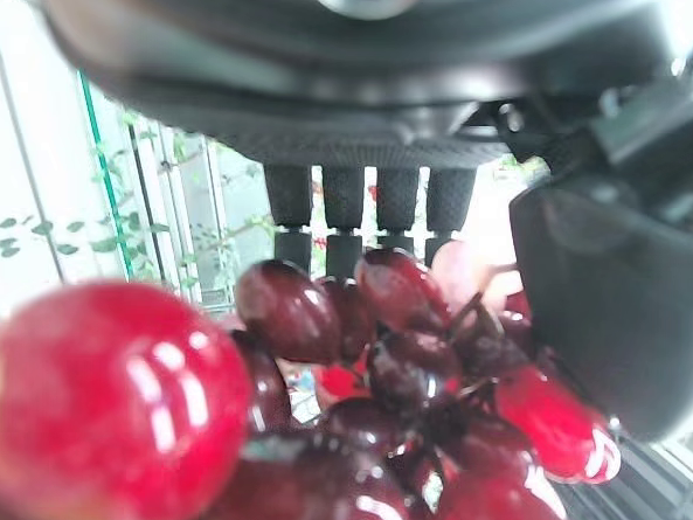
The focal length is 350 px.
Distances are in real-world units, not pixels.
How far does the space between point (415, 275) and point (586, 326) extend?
3.7cm

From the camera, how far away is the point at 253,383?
0.238 ft

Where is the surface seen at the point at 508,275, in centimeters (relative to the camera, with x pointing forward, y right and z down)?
(8.7, 4.1, 0.4)

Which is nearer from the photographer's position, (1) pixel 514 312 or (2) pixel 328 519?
(2) pixel 328 519

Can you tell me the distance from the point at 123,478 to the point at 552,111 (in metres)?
0.09

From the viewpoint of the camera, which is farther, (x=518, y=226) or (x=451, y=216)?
(x=451, y=216)

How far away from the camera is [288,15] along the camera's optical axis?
1.75 inches

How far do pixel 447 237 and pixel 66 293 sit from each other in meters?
0.11

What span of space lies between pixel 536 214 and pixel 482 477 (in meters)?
0.05

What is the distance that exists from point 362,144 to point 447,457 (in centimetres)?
6.7

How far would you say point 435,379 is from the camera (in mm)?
71

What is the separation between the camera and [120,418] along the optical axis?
0.05 m

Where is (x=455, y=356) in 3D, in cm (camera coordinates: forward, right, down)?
(7.6, 2.4, 2.1)

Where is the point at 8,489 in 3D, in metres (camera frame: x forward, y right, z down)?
(0.048, -0.046, 0.031)

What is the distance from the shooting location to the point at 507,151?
0.07 meters

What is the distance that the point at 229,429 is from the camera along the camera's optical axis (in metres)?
0.06

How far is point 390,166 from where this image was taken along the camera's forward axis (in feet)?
0.32

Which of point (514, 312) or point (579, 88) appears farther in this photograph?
point (514, 312)

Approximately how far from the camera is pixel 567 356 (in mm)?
71

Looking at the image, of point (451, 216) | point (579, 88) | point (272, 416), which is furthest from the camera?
point (451, 216)

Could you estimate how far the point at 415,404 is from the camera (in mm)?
70

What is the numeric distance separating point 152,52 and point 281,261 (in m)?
0.05

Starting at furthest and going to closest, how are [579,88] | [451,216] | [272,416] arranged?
[451,216]
[272,416]
[579,88]
